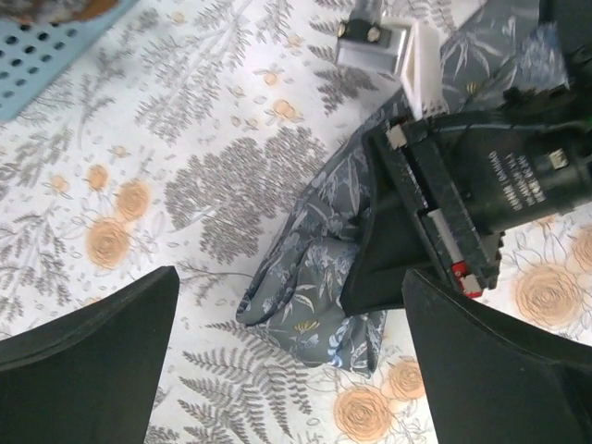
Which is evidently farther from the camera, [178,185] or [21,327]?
[21,327]

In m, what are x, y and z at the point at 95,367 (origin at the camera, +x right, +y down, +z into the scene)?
(-0.044, 0.032, 0.088)

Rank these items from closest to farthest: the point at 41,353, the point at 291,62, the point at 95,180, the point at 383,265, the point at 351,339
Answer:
the point at 41,353 → the point at 383,265 → the point at 351,339 → the point at 291,62 → the point at 95,180

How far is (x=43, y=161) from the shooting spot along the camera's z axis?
343 mm

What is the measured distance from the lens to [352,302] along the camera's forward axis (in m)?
0.249

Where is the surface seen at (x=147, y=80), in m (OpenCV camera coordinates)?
(-0.121, -0.115, 0.324)

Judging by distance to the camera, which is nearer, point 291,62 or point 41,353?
point 41,353

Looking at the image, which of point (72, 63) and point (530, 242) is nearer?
point (530, 242)

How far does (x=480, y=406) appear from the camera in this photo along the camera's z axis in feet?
0.289

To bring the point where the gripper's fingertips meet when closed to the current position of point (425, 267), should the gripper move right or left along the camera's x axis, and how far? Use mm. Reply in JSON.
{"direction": "right", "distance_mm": 71}

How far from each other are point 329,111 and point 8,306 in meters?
0.319

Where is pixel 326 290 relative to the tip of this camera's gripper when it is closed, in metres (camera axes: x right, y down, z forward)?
(0.021, 0.023, 0.099)

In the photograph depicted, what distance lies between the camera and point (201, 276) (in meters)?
0.307

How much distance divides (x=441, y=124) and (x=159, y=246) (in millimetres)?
228

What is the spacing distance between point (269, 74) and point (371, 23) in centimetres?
12.0

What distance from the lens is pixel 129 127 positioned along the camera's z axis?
0.326 meters

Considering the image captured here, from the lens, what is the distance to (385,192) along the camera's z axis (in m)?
0.212

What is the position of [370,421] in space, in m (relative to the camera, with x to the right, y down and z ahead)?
(0.052, 0.139, 0.275)

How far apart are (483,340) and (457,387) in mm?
22

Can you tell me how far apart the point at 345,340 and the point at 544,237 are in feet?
0.481

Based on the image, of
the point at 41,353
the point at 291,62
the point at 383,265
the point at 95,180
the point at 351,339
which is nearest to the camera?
the point at 41,353

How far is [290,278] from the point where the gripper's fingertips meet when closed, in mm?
104

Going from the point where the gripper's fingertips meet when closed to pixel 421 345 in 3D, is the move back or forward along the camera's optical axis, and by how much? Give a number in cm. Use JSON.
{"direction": "back", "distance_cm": 1.9}

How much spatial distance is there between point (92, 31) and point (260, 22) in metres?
0.141

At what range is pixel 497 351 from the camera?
81 millimetres

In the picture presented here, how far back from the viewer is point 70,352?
78 mm

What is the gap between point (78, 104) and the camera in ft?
1.108
